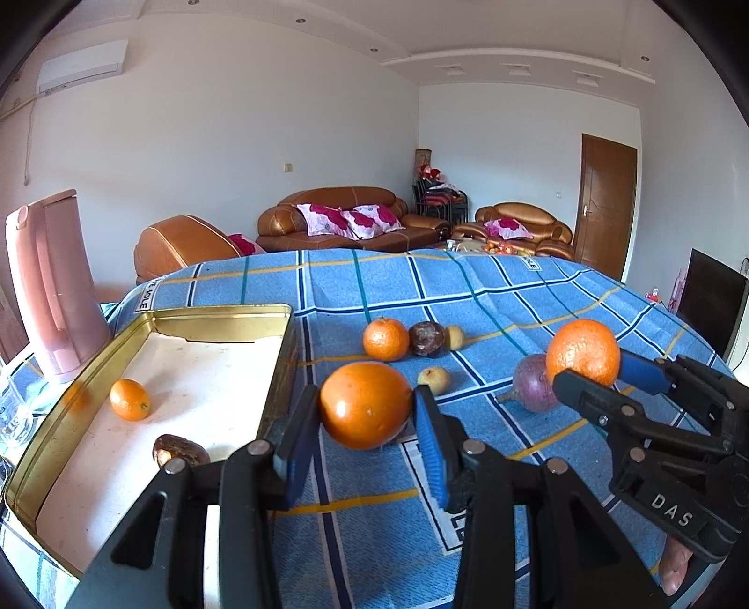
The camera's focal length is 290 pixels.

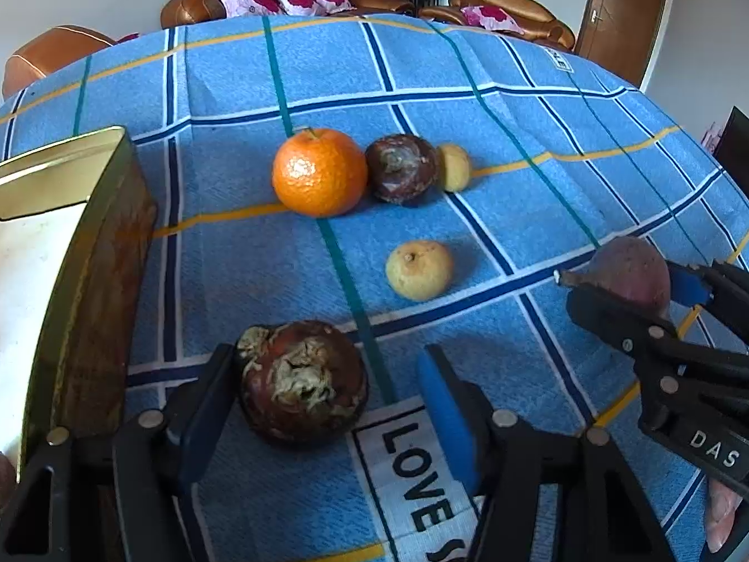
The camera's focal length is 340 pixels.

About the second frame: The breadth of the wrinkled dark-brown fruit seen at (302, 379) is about 4.0 centimeters.
